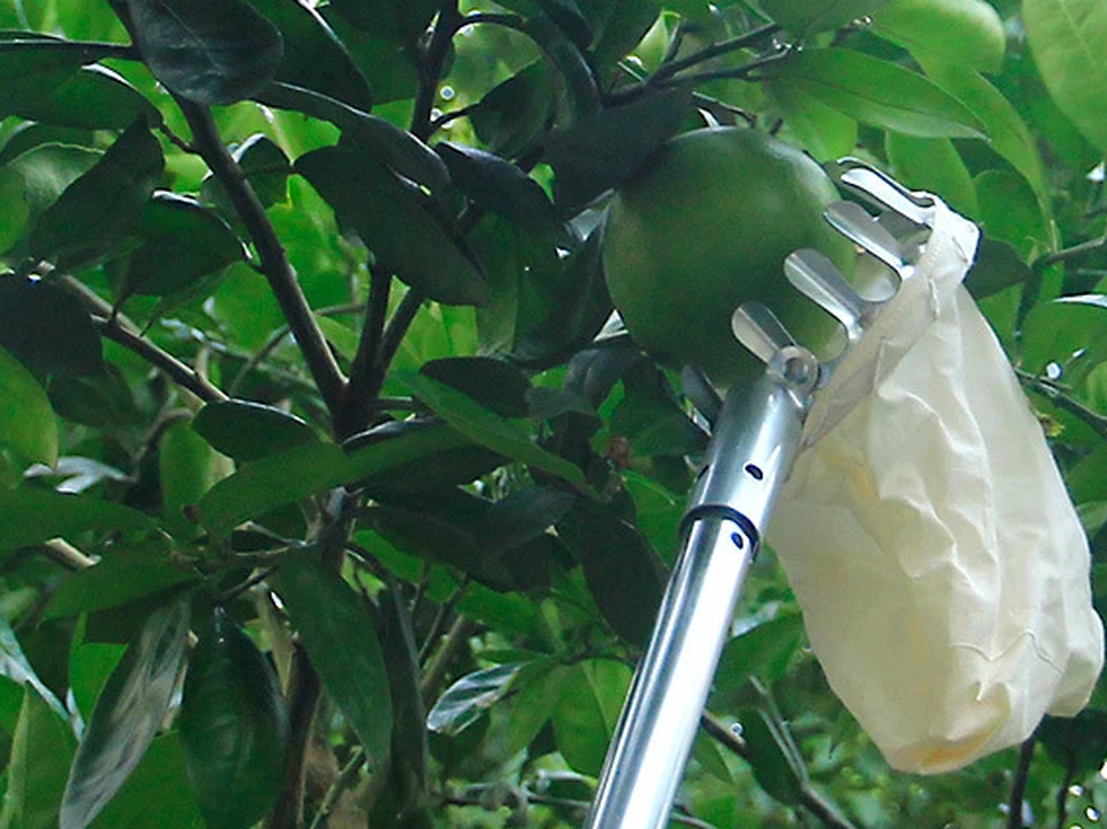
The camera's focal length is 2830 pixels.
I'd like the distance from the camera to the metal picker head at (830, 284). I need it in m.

It's about 1.006 m away.

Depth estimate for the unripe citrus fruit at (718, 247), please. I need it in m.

The unripe citrus fruit at (718, 247) sits about 1.048 m away.

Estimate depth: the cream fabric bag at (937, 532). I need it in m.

1.043 m or so.

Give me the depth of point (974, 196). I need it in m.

1.244 m.

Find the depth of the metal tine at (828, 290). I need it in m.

I'd say 1.005 m.

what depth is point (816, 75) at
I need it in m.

About 1.053 m from the camera.

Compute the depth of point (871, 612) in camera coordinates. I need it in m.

Maybe 1.080 m.

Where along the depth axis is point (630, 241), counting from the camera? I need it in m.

I'd estimate 1.066 m.

